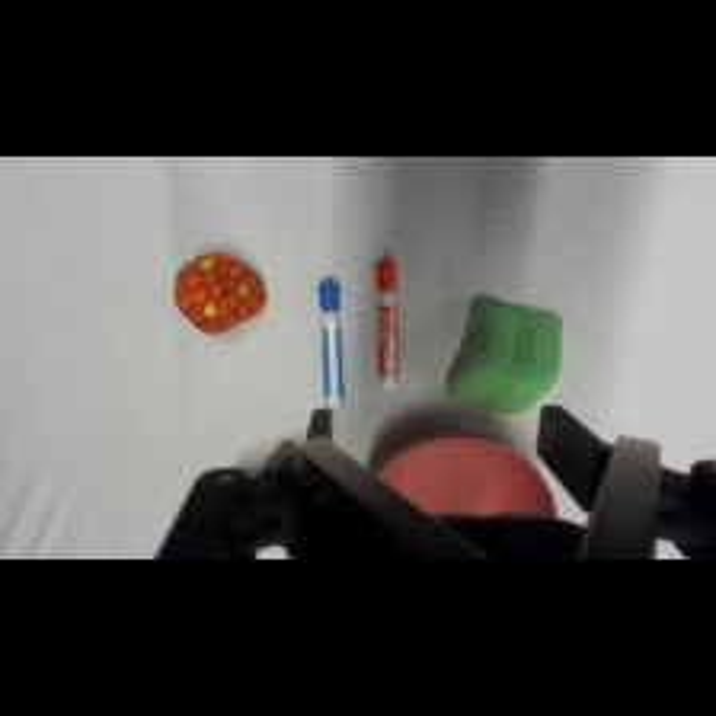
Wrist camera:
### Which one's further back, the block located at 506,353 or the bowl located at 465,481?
bowl

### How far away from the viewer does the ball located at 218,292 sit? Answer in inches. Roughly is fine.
13

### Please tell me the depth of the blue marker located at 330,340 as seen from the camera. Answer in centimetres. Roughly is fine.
36

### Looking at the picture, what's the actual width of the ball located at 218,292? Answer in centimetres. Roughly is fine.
7

